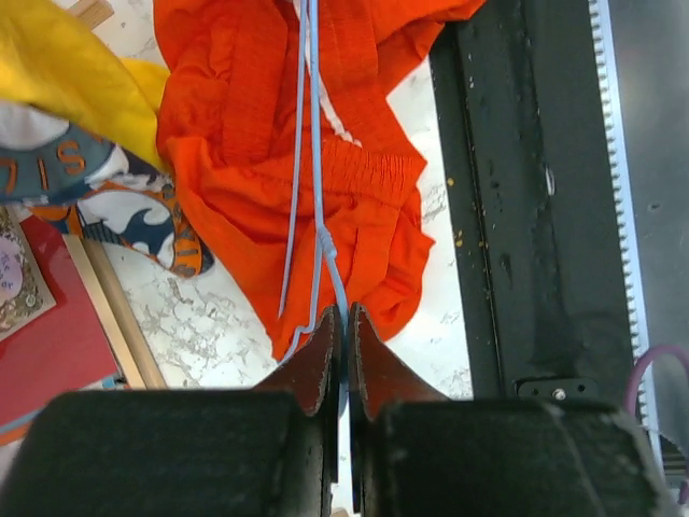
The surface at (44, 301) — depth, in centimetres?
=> ~43.9 centimetres
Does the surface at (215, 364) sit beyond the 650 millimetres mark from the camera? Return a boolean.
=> false
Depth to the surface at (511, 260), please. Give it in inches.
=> ~15.4 inches
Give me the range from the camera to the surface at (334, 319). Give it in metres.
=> ~0.126 metres
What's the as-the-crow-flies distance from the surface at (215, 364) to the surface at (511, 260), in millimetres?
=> ~323 millimetres
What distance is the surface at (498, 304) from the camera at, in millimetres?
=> ~396 millimetres
